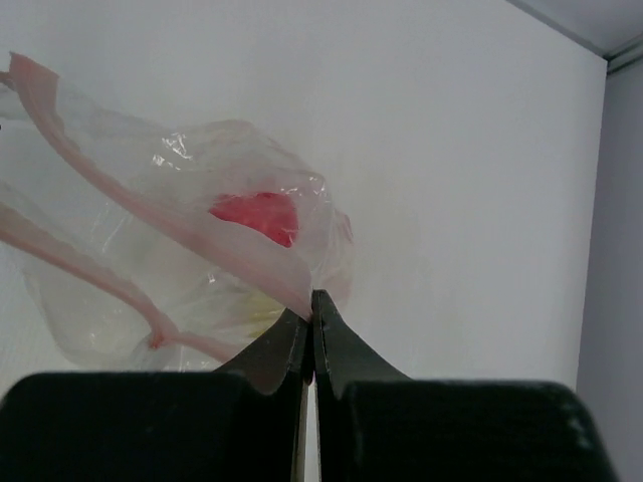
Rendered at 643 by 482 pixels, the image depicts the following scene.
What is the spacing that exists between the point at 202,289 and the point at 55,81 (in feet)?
0.745

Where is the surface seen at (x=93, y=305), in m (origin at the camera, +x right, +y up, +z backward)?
(-0.199, -0.054, -0.341)

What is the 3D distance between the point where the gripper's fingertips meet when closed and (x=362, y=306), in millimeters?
286

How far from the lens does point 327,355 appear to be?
0.086 metres

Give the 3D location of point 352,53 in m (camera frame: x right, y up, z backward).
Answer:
(0.036, 0.222, -0.455)

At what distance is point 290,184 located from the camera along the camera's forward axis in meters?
0.410

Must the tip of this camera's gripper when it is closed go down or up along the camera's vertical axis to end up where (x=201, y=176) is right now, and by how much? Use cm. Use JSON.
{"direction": "up", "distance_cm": 8.6}

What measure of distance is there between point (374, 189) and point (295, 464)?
39.9cm

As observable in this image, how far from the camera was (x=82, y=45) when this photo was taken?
14.11 inches

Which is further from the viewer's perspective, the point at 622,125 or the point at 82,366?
the point at 622,125

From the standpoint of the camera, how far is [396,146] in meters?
0.462

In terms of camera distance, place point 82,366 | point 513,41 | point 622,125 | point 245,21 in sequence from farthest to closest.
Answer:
point 622,125, point 513,41, point 245,21, point 82,366

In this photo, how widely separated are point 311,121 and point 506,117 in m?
0.282

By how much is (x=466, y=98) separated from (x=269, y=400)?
1.788ft

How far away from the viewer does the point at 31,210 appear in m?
0.332

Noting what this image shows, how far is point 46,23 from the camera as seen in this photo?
35.0 centimetres

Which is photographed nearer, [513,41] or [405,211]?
[405,211]

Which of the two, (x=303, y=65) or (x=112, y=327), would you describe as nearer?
(x=112, y=327)

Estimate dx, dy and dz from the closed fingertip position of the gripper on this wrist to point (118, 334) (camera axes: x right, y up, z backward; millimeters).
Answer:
(-175, -59, -194)

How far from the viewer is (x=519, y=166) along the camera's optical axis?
0.528 m

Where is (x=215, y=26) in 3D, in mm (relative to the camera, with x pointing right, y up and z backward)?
(-109, 225, -403)

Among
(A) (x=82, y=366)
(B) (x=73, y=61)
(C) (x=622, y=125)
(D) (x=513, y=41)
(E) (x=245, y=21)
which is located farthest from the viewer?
(C) (x=622, y=125)

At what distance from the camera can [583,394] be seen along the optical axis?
0.527 meters

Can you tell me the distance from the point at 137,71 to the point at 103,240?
0.164m

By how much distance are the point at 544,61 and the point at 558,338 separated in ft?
1.297

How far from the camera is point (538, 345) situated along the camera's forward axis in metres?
0.507

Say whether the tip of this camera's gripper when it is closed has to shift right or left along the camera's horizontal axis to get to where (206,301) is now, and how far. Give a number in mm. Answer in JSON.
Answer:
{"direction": "left", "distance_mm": 102}
